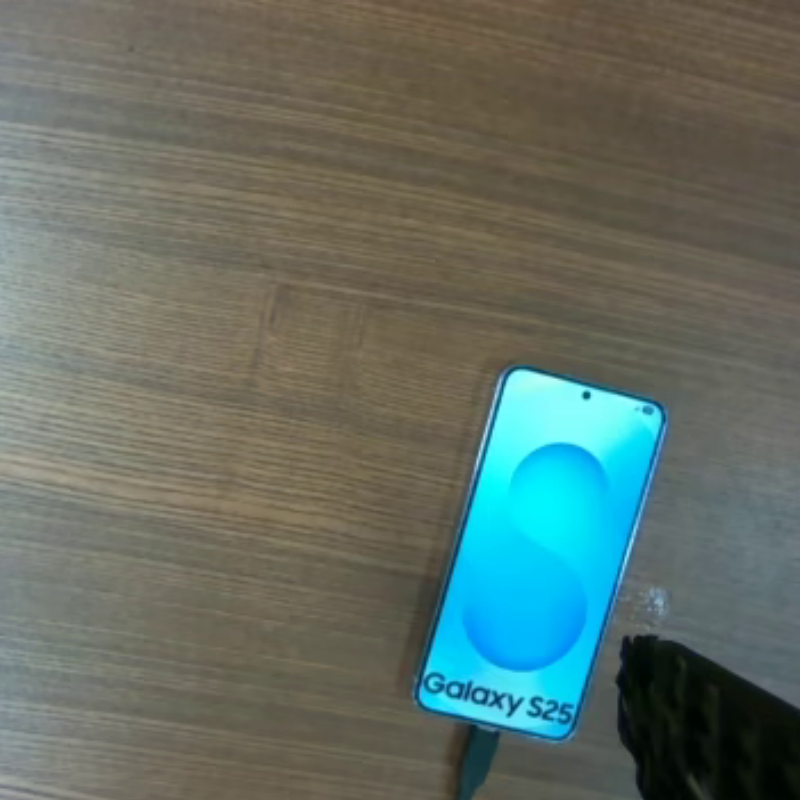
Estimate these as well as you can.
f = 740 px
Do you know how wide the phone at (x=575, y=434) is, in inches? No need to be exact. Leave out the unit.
3
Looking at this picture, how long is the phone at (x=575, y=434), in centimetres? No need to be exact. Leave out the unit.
15
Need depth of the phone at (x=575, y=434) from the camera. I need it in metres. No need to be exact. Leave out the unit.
0.30
